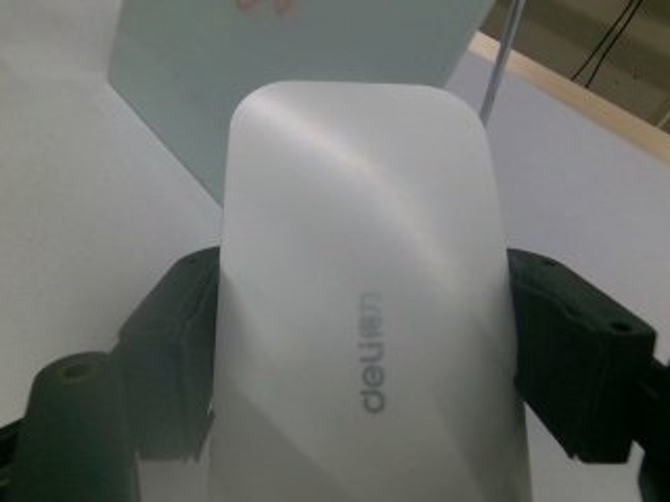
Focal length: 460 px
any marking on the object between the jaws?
Yes, it has grey "deli" lettering with Chinese characters next to it.
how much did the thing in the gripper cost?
Can't tell, nothing in the photo shows its price.
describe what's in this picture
A smooth pale object with rounded corners sits between two dark gripper jaws over a whitish surface, with a grey-green panel behind it and fingertips at the top edge.
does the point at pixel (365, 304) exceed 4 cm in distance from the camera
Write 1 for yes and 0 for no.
1
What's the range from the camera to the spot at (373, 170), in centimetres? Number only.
9.3
